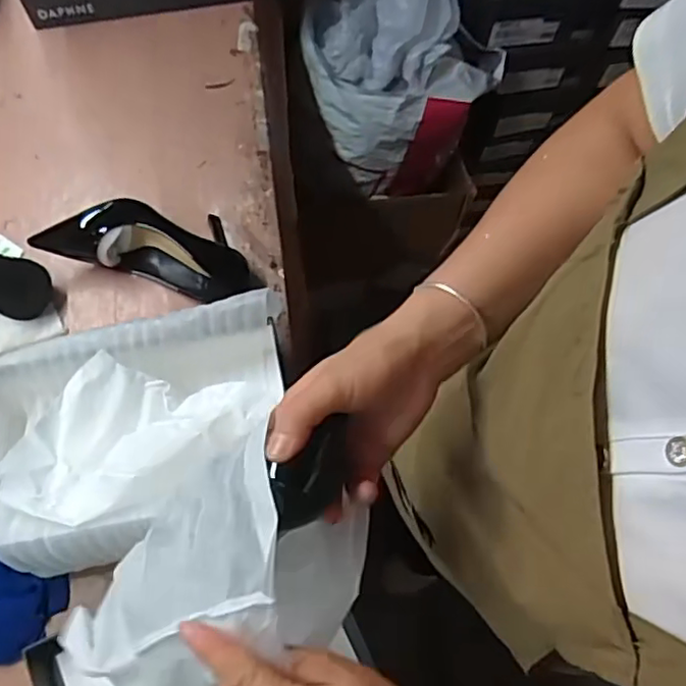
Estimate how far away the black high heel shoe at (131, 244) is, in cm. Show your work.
Opposite edges: (62, 221), (261, 286)
Actual size across the line of sight ~ 24.2 cm
Size in the image = sqrt((261 - 62)**2 + (286 - 221)**2) = 209 px
Focal length ~ 630 px
Distance = focal length * actual size / size in the image = 630 * 24.2 / 209 = 72.9 cm
